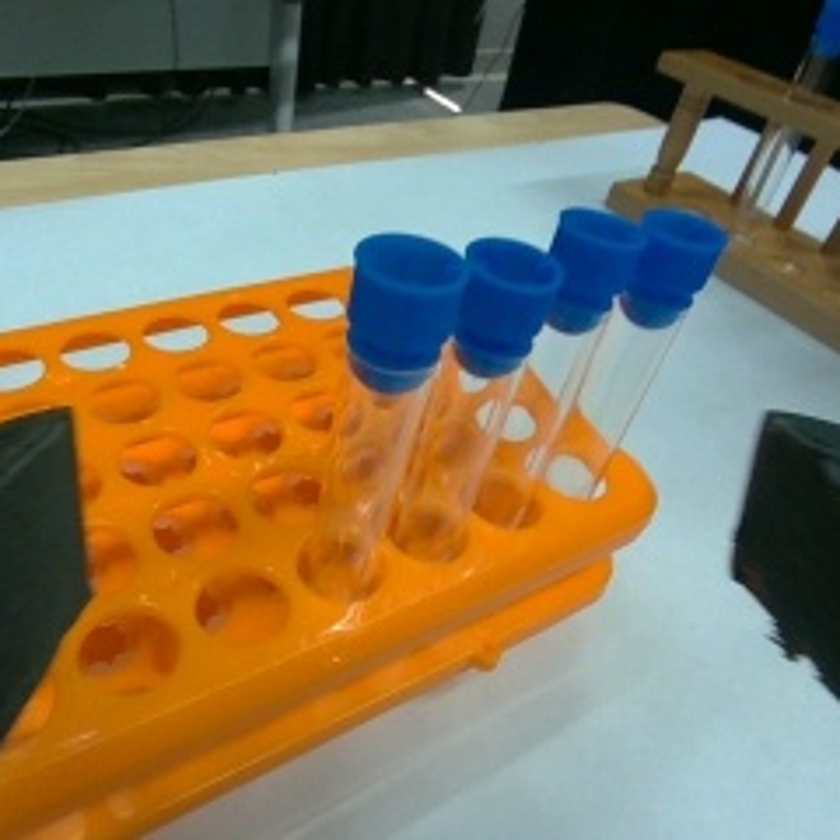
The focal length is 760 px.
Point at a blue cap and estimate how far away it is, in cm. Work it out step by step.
Position in the image: (407, 271)
Edges: (394, 388), (413, 236)
Size in pixels = sqrt((413 - 394)**2 + (388 - 236)**2) = 153 px
Physical size ~ 2.2 cm
Depth = focal length * physical size / size in pixels = 760 * 2.2 / 153 = 10.9 cm
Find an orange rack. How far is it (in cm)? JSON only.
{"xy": [218, 666], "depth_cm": 13.7}
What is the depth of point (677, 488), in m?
0.263
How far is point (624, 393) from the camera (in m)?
0.166
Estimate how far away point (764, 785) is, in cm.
18.5
